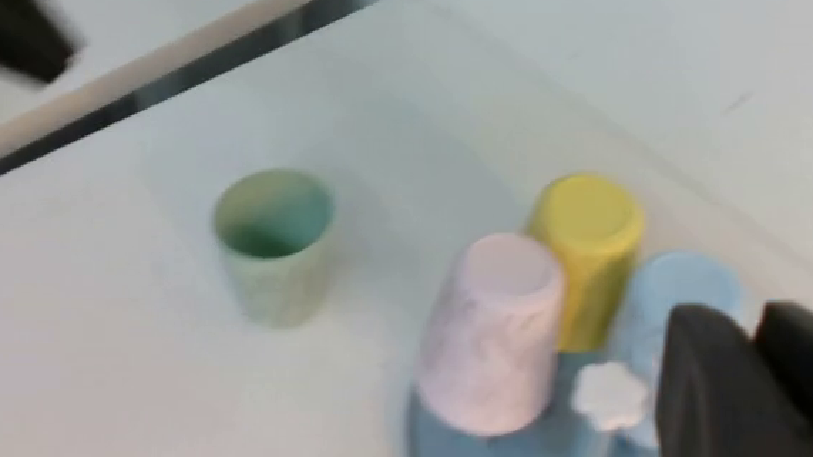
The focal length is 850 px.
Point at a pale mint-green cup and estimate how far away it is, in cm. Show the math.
Position in the image: (274, 215)
Edge pixels: (274, 170), (274, 326)
Size in pixels = 326 - 170 = 156 px
Actual size: about 10.8 cm
Distance from the camera = focal length * actual size / size in pixels = 850 * 10.8 / 156 = 58.8 cm
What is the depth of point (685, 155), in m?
0.680
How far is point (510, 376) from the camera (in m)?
0.445
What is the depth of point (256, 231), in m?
0.579
